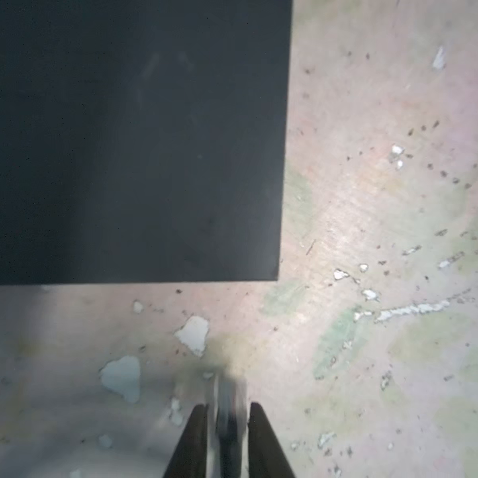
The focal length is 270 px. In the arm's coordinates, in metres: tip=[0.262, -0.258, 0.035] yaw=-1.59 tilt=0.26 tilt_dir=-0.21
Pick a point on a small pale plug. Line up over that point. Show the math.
Small pale plug: pixel (228, 393)
Going straight down, the gripper lands at: (220, 376)
Gap right in the image ≈ 0.003 m
Gap up in the image ≈ -0.008 m
Image right, in the arm's axes = (cos(yaw), sin(yaw)) = (cos(-1.59), sin(-1.59)) = (-0.019, -1.000)
Image up, in the arm's axes = (-sin(yaw), cos(yaw)) = (1.000, -0.019)
Move = gap right × image right + gap up × image up = 0.003 × (-0.019, -1.000) + (-0.008) × (1.000, -0.019) = (-0.008, -0.003) m
Goal = tip + move = (0.262, -0.258) + (-0.008, -0.003) = (0.254, -0.261) m
Length of the move = √((-0.008)² + (-0.003)²) = 0.009 m
Lined up already (within 0.02 m)? 0.009 < 0.02, so yes
